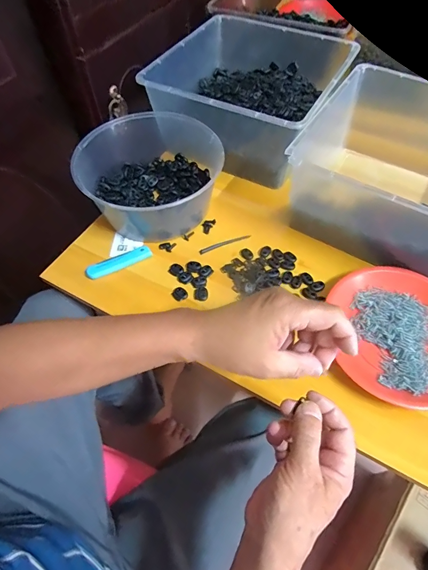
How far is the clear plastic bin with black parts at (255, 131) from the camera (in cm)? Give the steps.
Opposite edges: (135, 76), (287, 163)
Physical span across the line of sight: about 33.2 cm
Span in the image = sqrt((287 - 135)^2 + (163 - 76)^2) = 175 px
Focal length: about 350 px
Distance = focal length * physical span / span in the image = 350 * 33.2 / 175 = 66.4 cm
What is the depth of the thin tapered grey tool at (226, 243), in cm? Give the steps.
Opposite edges: (199, 252), (248, 235)
Physical span across the line of sight: about 8.4 cm
Span in the image = sqrt((248 - 199)^2 + (252 - 235)^2) = 52 px
Distance = focal length * physical span / span in the image = 350 * 8.4 / 52 = 56.5 cm
